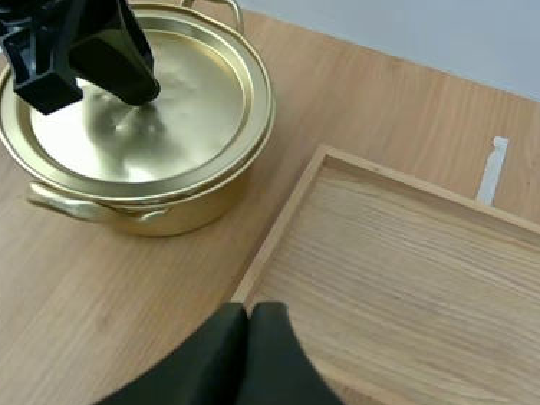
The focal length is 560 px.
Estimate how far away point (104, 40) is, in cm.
29.2
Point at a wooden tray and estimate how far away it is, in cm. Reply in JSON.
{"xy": [476, 325], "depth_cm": 35.8}
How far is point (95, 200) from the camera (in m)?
0.32
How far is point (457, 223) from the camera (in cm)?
40.2
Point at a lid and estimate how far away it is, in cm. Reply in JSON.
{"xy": [108, 150], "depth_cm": 34.7}
